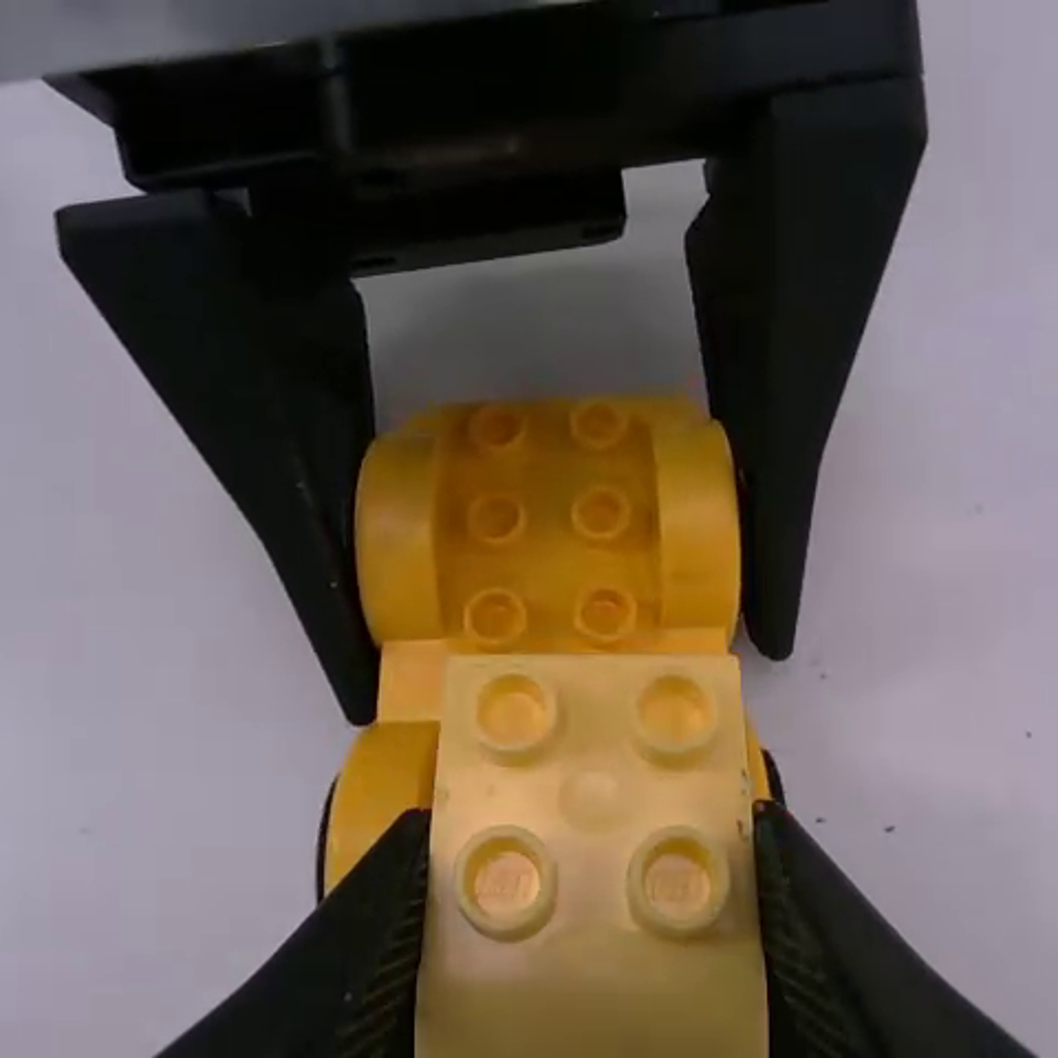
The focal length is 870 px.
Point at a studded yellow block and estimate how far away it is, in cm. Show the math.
Pixel: (594, 909)
Endpoints: (433, 856), (750, 856)
Size in the image = 750 - 433 = 317 px
True size ≈ 3.1 cm
Distance from the camera = focal length · true size / size in the image = 870 · 3.1 / 317 = 8.5 cm
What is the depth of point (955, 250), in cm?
18.8
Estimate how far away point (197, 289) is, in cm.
9.9
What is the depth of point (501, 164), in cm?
10.9
